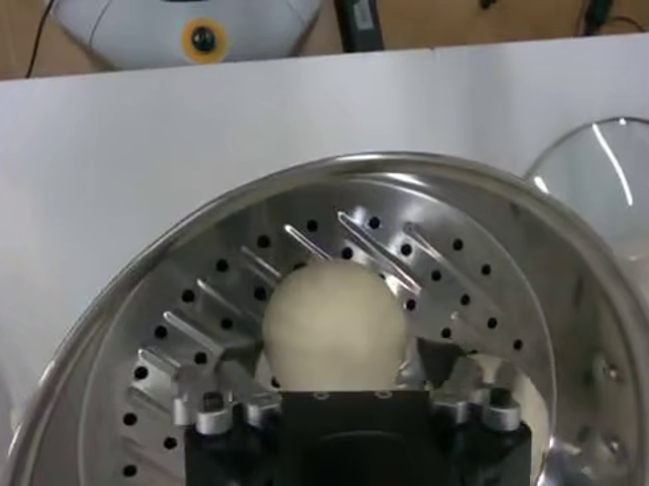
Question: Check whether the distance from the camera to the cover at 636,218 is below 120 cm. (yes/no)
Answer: yes

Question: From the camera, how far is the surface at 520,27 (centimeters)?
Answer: 132 cm

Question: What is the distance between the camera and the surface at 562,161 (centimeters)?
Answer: 46 cm

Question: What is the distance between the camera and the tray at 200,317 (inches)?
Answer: 9 in

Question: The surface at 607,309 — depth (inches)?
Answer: 9 in

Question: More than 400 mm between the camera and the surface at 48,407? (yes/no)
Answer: no

